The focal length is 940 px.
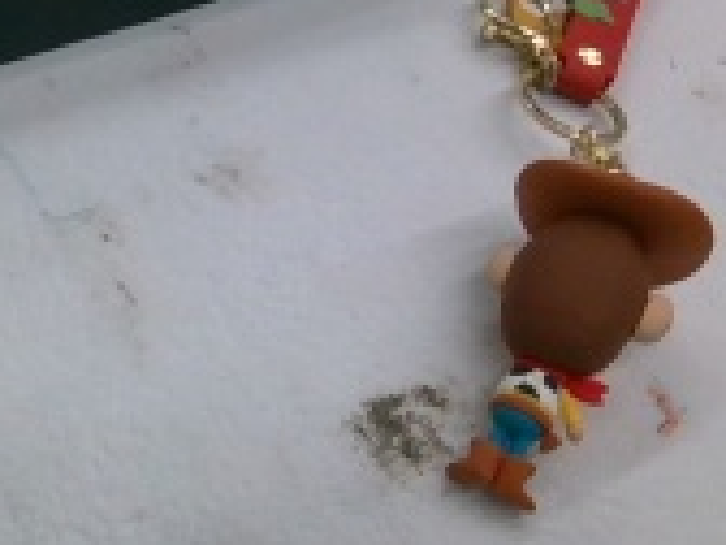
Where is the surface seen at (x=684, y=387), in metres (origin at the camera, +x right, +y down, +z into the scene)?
(0.066, 0.023, 0.211)

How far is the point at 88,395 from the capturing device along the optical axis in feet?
0.57

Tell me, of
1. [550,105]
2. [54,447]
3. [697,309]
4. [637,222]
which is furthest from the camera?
[550,105]

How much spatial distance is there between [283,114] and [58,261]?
72mm

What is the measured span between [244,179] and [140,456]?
2.94 inches

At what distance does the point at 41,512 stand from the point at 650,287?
0.13 meters

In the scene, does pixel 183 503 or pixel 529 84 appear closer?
pixel 183 503

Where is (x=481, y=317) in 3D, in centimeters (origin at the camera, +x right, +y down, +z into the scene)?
(2.5, 0.9, 21.0)

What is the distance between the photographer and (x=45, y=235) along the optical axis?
195 mm

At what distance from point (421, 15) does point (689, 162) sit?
8.3cm

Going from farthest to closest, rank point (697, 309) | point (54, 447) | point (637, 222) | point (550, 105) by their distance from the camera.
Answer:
point (550, 105) > point (697, 309) > point (637, 222) > point (54, 447)

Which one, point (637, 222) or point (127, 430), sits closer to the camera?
point (127, 430)

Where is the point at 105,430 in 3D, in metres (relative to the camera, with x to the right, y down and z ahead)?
(-0.048, 0.029, 0.172)

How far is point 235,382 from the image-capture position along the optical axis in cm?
18.5

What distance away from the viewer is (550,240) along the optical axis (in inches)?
7.64

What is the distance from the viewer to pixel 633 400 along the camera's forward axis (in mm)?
206

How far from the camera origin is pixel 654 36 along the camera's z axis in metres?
0.29

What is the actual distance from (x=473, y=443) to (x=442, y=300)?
3.6cm

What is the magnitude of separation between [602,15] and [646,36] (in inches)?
0.77

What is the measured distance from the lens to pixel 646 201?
0.20 m

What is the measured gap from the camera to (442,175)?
234mm

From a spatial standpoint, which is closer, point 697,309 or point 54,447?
point 54,447

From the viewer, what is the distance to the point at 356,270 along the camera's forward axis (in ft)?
0.69
